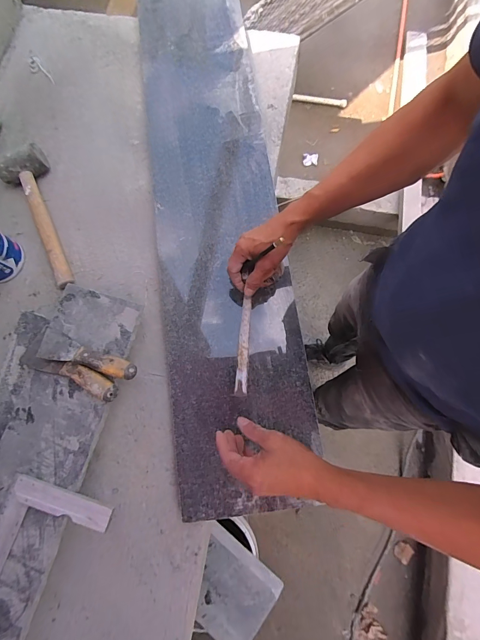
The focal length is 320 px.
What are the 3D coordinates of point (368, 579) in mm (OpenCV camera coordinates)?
(481, 974, 1252)

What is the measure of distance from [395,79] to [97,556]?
2.36 meters

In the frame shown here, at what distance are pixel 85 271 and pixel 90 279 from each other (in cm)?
1.8

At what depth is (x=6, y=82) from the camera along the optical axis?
2.497 ft

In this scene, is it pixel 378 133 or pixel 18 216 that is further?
pixel 18 216

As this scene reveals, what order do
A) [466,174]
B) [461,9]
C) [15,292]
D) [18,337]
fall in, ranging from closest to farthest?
[466,174] < [18,337] < [15,292] < [461,9]

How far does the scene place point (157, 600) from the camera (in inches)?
21.82

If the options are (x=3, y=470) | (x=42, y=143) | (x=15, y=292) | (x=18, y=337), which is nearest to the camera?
(x=3, y=470)

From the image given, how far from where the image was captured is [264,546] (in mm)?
1250

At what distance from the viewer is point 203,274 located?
0.64m

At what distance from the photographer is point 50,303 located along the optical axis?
25.57 inches

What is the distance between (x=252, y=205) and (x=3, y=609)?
79.2cm

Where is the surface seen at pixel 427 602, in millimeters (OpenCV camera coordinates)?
(727, 1094, 1301)

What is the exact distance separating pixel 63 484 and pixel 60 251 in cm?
44.0

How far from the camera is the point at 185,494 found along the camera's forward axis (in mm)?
556

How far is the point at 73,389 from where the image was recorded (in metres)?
0.54

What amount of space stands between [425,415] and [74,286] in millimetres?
628

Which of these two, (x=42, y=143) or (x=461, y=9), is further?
(x=461, y=9)

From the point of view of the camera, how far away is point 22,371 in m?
0.55

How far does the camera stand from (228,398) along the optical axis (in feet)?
1.93

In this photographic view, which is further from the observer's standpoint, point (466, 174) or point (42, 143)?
point (42, 143)

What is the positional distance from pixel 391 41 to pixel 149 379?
2.55 meters

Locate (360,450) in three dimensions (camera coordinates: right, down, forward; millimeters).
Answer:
(477, 519, 1302)
